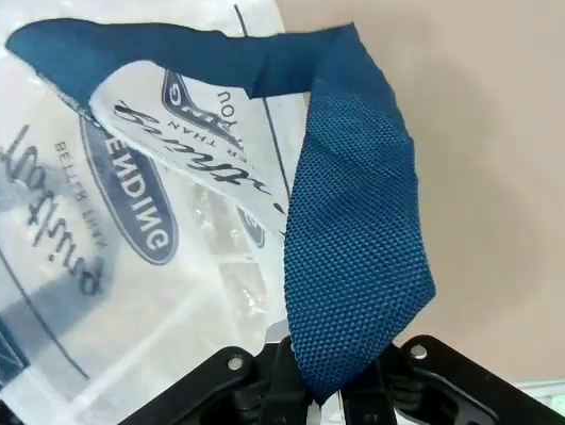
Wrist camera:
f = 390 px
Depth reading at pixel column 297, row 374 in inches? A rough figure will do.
Approx. 4 inches

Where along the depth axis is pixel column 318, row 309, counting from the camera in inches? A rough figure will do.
Approx. 4 inches

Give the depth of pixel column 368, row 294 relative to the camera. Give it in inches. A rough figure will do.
Approx. 4 inches

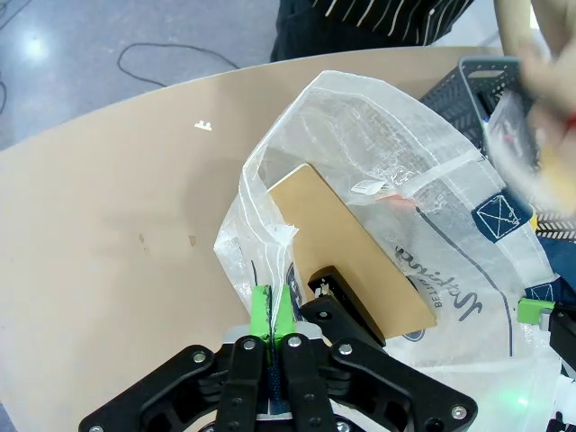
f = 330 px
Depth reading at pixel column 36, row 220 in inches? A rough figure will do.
Approx. 13 inches

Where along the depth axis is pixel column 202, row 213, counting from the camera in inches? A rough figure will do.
Approx. 14 inches

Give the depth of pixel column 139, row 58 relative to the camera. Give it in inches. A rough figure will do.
Approx. 47 inches

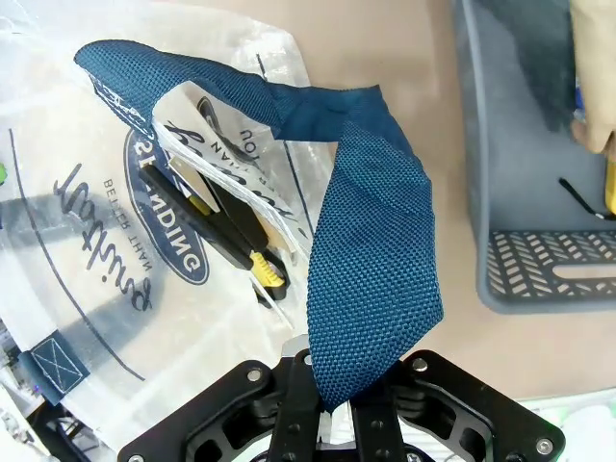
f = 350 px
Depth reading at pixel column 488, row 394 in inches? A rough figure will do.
Approx. 3 inches

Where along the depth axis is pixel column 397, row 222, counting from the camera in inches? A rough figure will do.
Approx. 5 inches

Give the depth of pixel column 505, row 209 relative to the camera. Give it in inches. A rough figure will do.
Approx. 11 inches

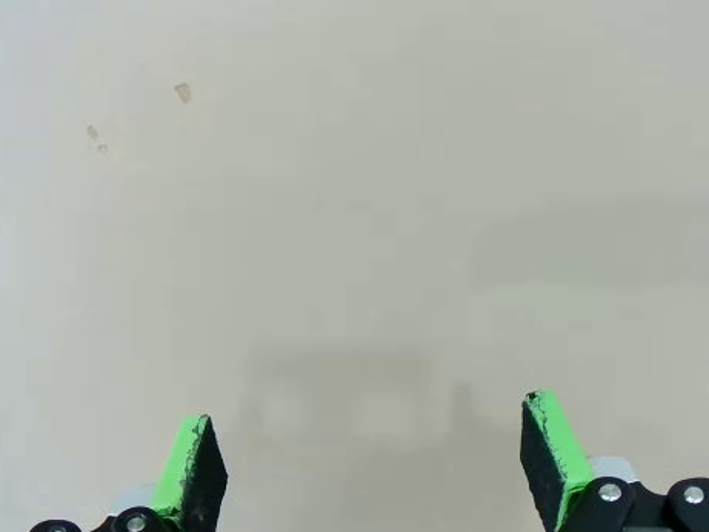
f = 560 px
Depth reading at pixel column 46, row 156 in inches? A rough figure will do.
Approx. 11 inches

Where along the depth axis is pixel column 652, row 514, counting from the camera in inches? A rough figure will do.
Approx. 3 inches

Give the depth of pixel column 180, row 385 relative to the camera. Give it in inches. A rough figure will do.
Approx. 10 inches

